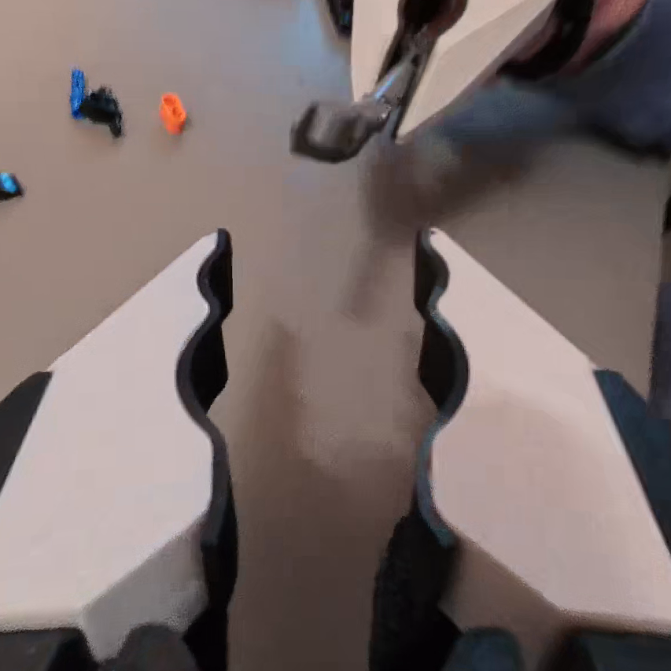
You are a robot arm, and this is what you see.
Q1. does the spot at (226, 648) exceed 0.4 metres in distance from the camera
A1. no

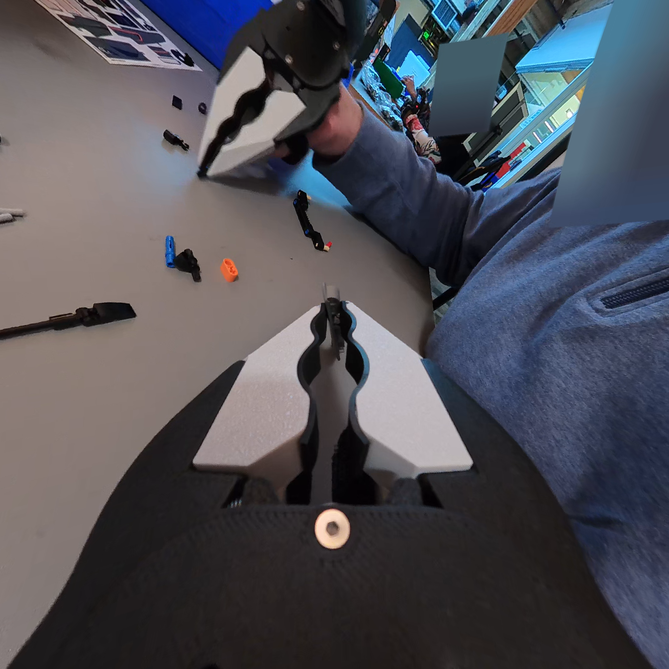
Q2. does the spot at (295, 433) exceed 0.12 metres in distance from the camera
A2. no

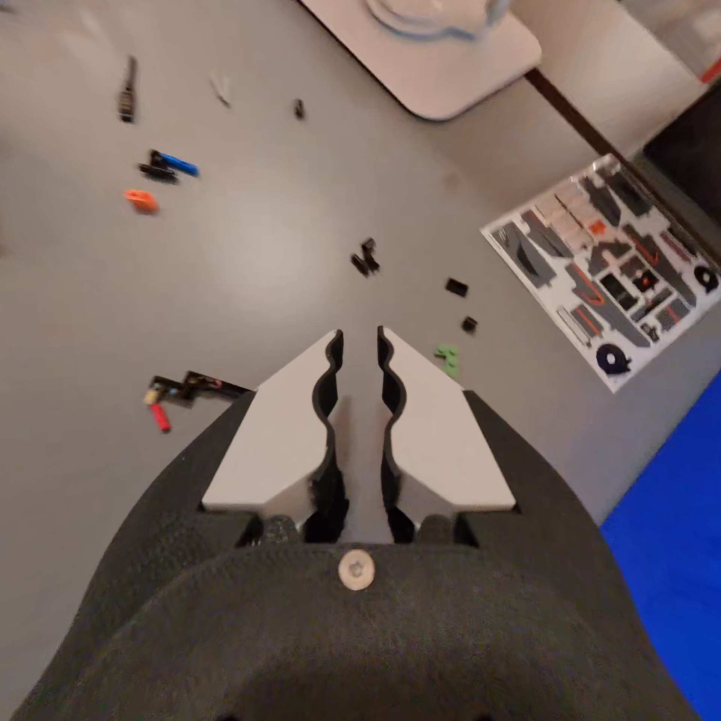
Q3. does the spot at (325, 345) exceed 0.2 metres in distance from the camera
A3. no

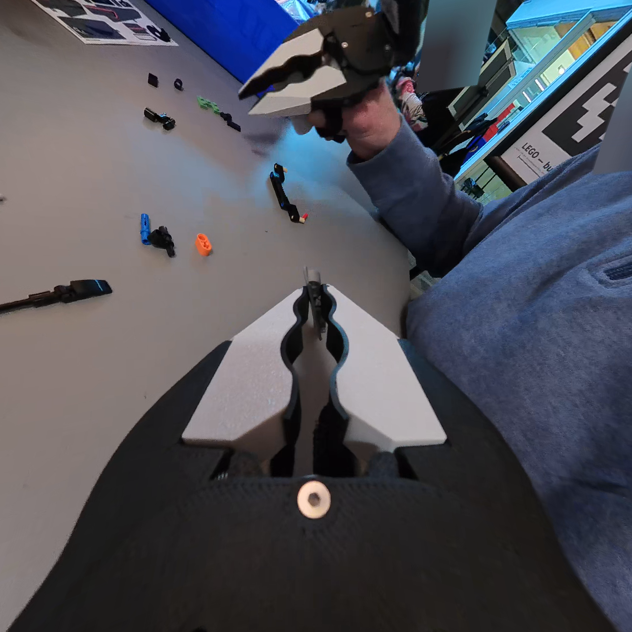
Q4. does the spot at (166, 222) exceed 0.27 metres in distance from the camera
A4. no

